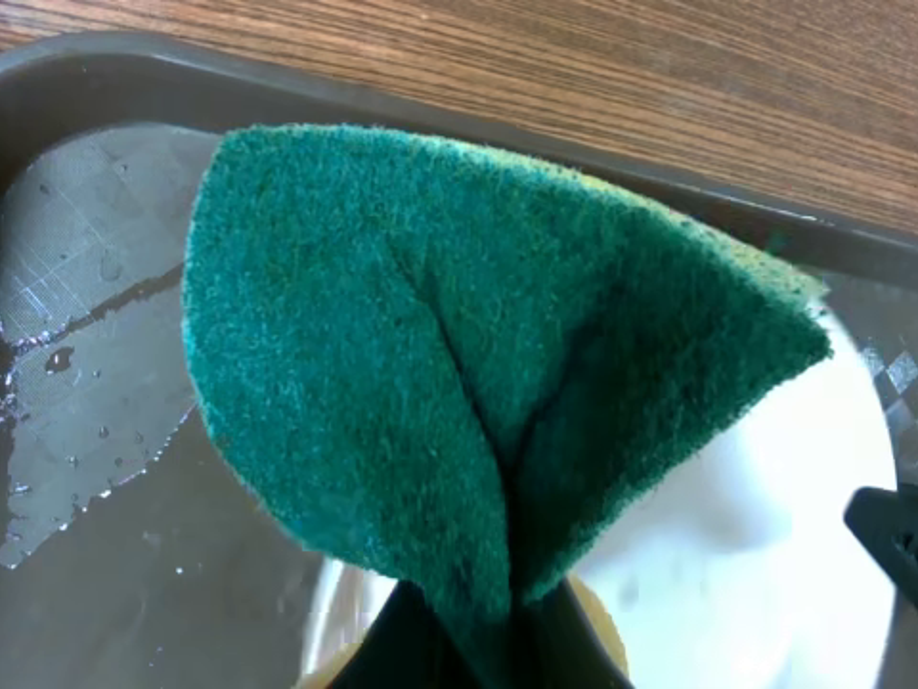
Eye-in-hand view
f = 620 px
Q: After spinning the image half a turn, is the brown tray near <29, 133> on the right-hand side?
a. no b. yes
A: b
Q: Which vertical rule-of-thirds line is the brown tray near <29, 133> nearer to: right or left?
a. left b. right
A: a
